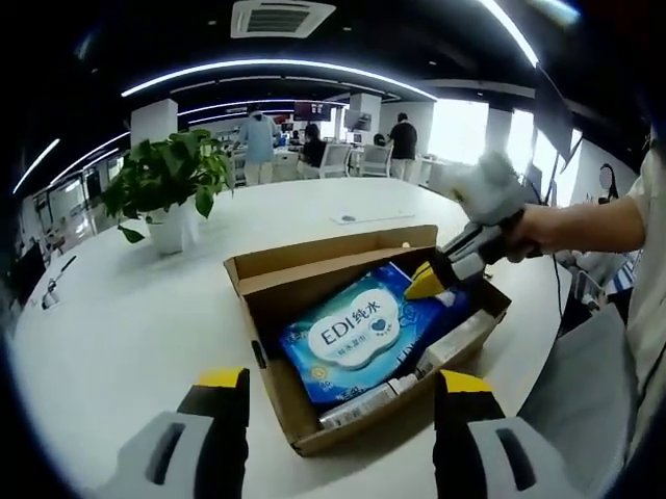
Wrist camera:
From the camera, how far is the surface at [420, 113]?
a. 434.1 centimeters b. 833.1 centimeters c. 1598.7 centimeters
a
From the camera, how far is the surface at [255, 145]?
a. 219.4 centimeters b. 346.5 centimeters
a
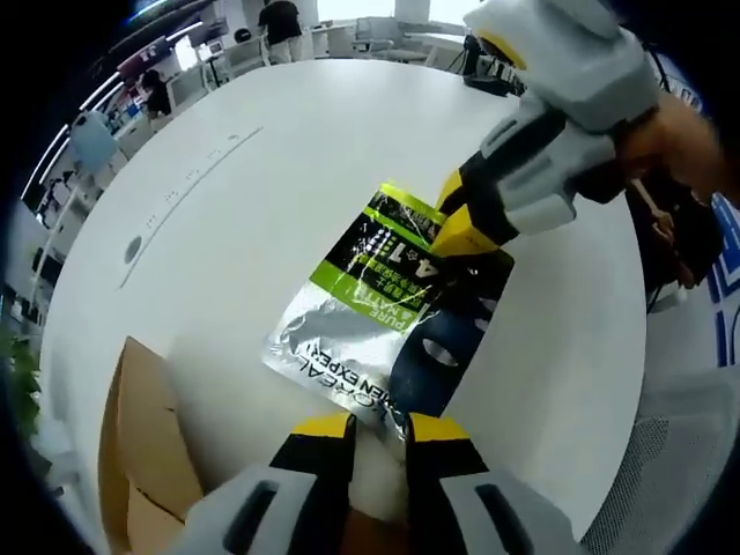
From the camera, how far is the surface at [244, 464]?
a. 61.4 centimeters b. 11.8 centimeters c. 35.4 centimeters d. 20.4 centimeters
b
From the camera, how far is the surface at [238, 404]?
a. 13.3 centimeters b. 107.7 centimeters c. 26.7 centimeters d. 53.6 centimeters
a
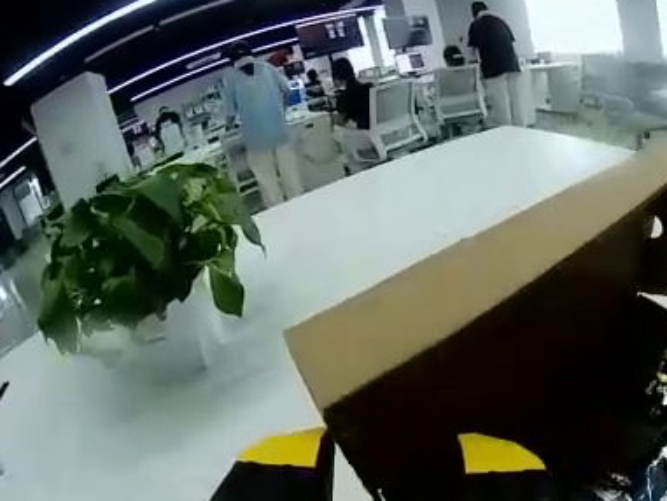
From the camera, how far is the surface at [429, 135]?
a. 217.1 centimeters b. 318.8 centimeters
b
From the camera, how far is the surface at [386, 239]?
a. 125.1 centimeters b. 38.3 centimeters c. 69.2 centimeters
c
